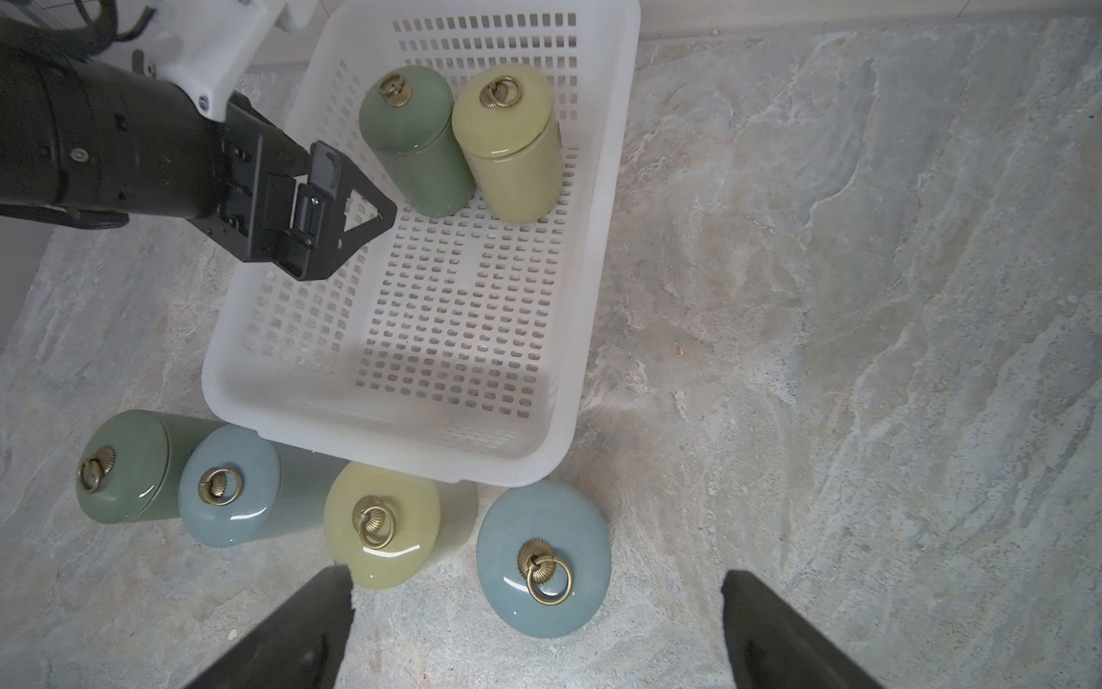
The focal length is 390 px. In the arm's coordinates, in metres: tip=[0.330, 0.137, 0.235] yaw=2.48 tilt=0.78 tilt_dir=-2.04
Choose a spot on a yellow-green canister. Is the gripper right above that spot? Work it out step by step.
Yellow-green canister: pixel (503, 118)
Spot straight below the gripper: (580, 530)
Gap right in the picture ≈ -0.048 m
Gap up in the picture ≈ 0.265 m
Picture right, in the arm's axes = (cos(yaw), sin(yaw)) = (cos(2.48), sin(2.48)) = (-0.789, 0.614)
Picture up, in the arm's axes = (-sin(yaw), cos(yaw)) = (-0.614, -0.789)
Move = gap right · picture right + gap up · picture up = -0.048 · (-0.789, 0.614) + 0.265 · (-0.614, -0.789) = (-0.125, -0.239) m
New position = tip + move = (0.330, 0.137) + (-0.125, -0.239) = (0.205, -0.102) m
Distance to move = √((-0.125)² + (-0.239)²) = 0.270 m
Lined up (within 0.02 m)? 0.270 ≥ 0.02, so no
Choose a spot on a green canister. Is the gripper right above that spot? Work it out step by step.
Green canister: pixel (407, 101)
Spot straight below the gripper: (580, 530)
Gap right in the picture ≈ -0.127 m
Gap up in the picture ≈ 0.294 m
Picture right, in the arm's axes = (cos(yaw), sin(yaw)) = (cos(2.48), sin(2.48)) = (-0.789, 0.614)
Picture up, in the arm's axes = (-sin(yaw), cos(yaw)) = (-0.614, -0.789)
Move = gap right · picture right + gap up · picture up = -0.127 · (-0.789, 0.614) + 0.294 · (-0.614, -0.789) = (-0.080, -0.310) m
New position = tip + move = (0.330, 0.137) + (-0.080, -0.310) = (0.250, -0.173) m
Distance to move = √((-0.080)² + (-0.310)²) = 0.320 m
Lined up (within 0.02 m)? 0.320 ≥ 0.02, so no
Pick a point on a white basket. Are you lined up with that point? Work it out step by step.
White basket: pixel (411, 364)
Spot straight below the gripper: (580, 530)
Gap right in the picture ≈ -0.163 m
Gap up in the picture ≈ 0.124 m
Picture right, in the arm's axes = (cos(yaw), sin(yaw)) = (cos(2.48), sin(2.48)) = (-0.789, 0.614)
Picture up, in the arm's axes = (-sin(yaw), cos(yaw)) = (-0.614, -0.789)
Move = gap right · picture right + gap up · picture up = -0.163 · (-0.789, 0.614) + 0.124 · (-0.614, -0.789) = (0.052, -0.198) m
New position = tip + move = (0.330, 0.137) + (0.052, -0.198) = (0.382, -0.061) m
Distance to move = √(0.052² + (-0.198)²) = 0.205 m
Lined up (within 0.02 m)? 0.205 ≥ 0.02, so no
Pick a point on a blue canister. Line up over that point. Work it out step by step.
Blue canister: pixel (545, 553)
Spot straight below the gripper: (580, 530)
Gap right in the picture ≈ -0.020 m
Gap up in the picture ≈ -0.012 m
Picture right, in the arm's axes = (cos(yaw), sin(yaw)) = (cos(2.48), sin(2.48)) = (-0.789, 0.614)
Picture up, in the arm's axes = (-sin(yaw), cos(yaw)) = (-0.614, -0.789)
Move = gap right · picture right + gap up · picture up = -0.020 · (-0.789, 0.614) + (-0.012) · (-0.614, -0.789) = (0.023, -0.003) m
New position = tip + move = (0.330, 0.137) + (0.023, -0.003) = (0.353, 0.134) m
Distance to move = √(0.023² + (-0.003)²) = 0.023 m
Lined up before moving (within 0.02 m)? 0.023 ≥ 0.02, so no
